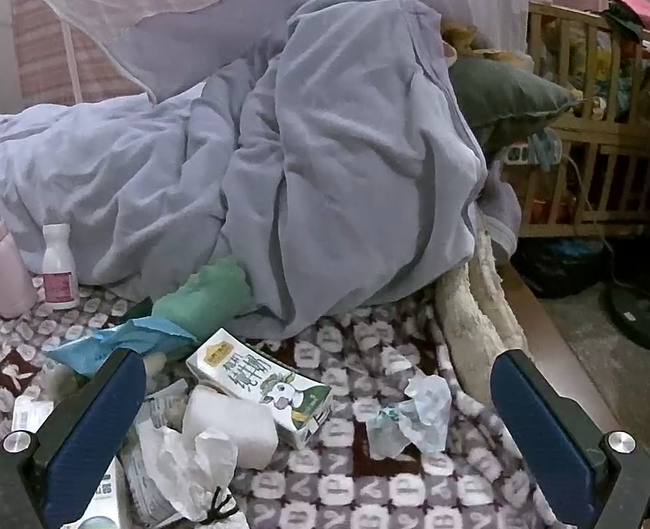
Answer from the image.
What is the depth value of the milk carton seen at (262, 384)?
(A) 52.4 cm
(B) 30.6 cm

(B) 30.6 cm

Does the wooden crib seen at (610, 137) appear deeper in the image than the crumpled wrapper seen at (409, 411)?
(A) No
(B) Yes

(B) Yes

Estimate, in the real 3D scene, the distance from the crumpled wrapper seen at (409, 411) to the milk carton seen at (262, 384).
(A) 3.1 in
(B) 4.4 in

(B) 4.4 in

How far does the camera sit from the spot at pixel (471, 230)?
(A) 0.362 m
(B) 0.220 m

(A) 0.362 m

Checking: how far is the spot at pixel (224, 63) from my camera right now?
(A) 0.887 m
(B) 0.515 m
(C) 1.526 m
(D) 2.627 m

(B) 0.515 m

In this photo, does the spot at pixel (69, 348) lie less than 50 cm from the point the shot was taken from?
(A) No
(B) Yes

(B) Yes

